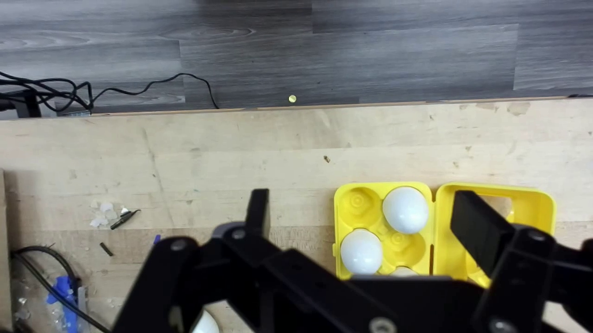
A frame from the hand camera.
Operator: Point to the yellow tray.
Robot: <403, 247>
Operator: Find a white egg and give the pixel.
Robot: <406, 210>
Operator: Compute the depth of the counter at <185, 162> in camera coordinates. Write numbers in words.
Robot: Thirty-nine centimetres.
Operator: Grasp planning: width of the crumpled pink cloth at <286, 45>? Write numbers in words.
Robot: Not in frame.
